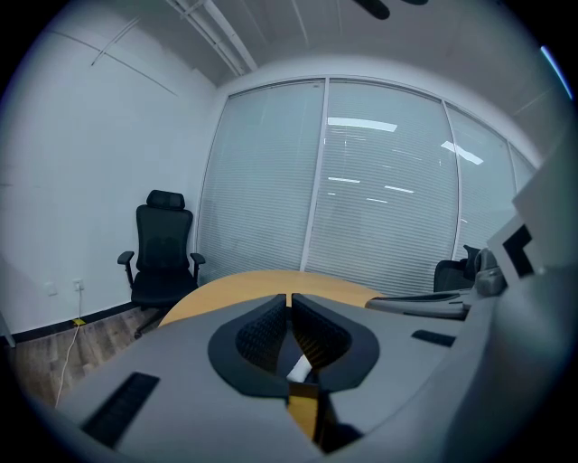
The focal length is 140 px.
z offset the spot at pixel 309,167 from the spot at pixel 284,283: 21.0 cm
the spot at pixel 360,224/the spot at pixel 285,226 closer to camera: the spot at pixel 360,224
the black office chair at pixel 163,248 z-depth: 87.1 cm
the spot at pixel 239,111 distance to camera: 98.6 cm
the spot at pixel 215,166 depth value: 107.3 cm
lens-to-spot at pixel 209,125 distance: 108.2 cm
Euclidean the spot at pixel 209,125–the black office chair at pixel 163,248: 127.2 cm
